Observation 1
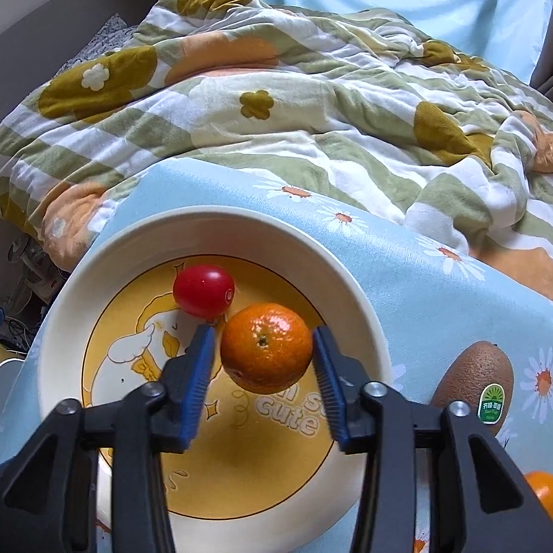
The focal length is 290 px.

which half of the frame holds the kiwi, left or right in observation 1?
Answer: right
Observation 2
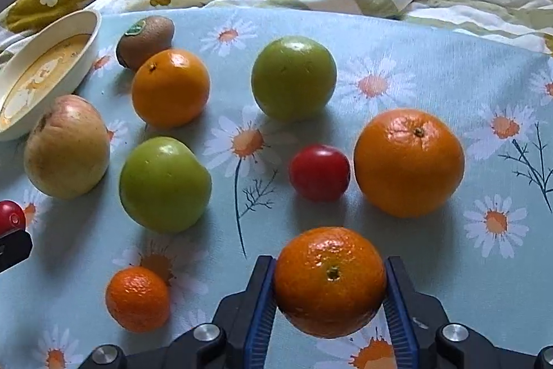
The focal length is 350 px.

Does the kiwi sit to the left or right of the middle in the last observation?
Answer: left
